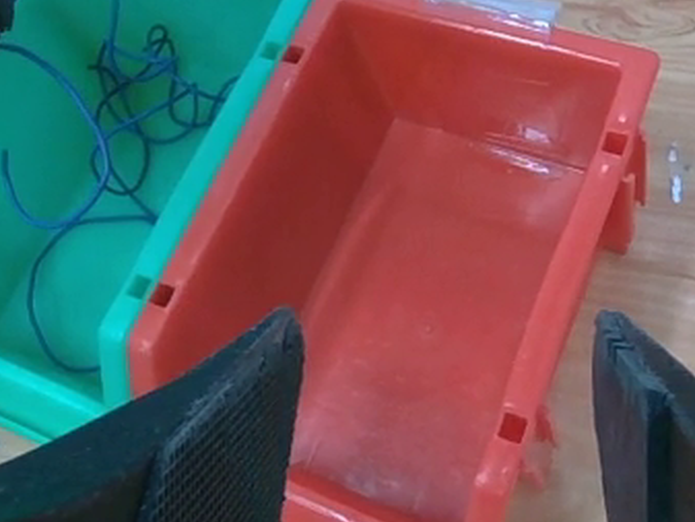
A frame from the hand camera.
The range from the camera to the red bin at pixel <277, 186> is 301 mm.
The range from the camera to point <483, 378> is 316 mm.
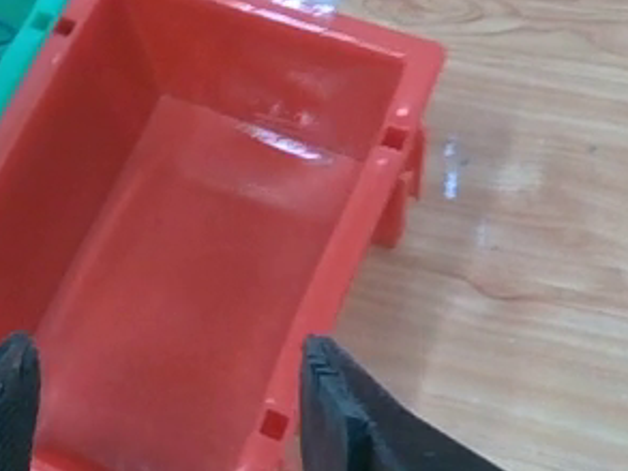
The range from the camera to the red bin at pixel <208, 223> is 343 mm.
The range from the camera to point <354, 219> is 260 mm.
